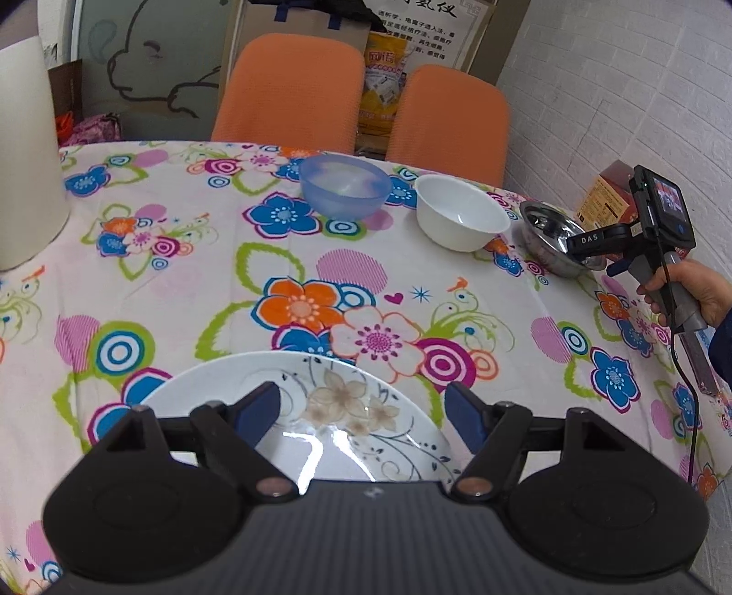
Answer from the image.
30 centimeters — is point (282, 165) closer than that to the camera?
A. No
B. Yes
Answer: A.
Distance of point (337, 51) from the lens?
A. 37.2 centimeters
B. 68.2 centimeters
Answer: B.
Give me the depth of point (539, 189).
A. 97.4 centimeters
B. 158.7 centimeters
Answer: A.
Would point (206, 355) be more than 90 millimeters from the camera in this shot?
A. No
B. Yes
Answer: B.
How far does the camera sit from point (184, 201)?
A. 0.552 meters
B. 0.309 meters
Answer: B.
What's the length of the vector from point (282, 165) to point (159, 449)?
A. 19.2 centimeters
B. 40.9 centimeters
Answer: B.
